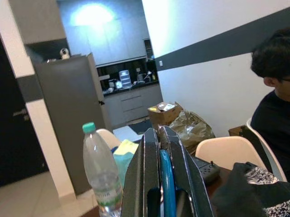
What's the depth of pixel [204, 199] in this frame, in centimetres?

6.4

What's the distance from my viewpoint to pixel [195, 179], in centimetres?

7.1

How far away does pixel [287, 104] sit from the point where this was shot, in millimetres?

718

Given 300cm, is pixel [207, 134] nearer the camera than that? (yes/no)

Yes

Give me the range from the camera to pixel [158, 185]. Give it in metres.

0.066

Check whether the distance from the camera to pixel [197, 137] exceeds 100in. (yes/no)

No

